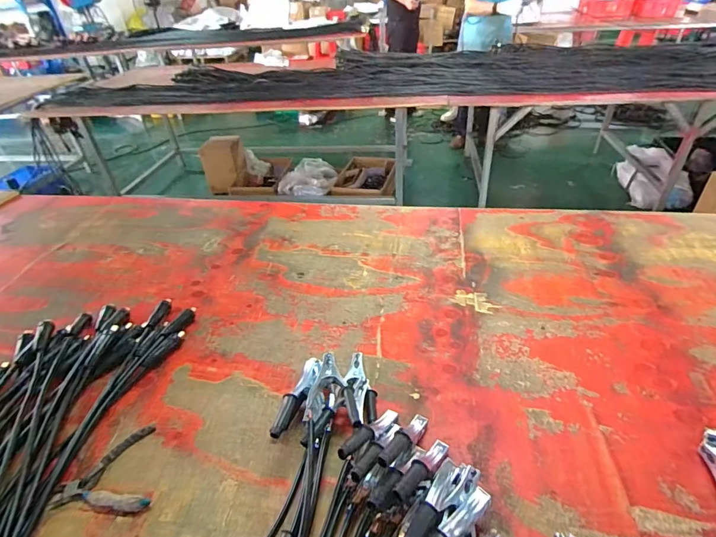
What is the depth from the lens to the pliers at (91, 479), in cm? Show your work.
Edges: (49, 502), (151, 501)
Physical size across the view ≈ 15.1 cm
Size in pixels = sqrt((151 - 49)^2 + (502 - 501)^2) = 102 px
Focal length ≈ 400 px
Distance from the camera = focal length * physical size / size in pixels = 400 * 15.1 / 102 = 59.2 cm
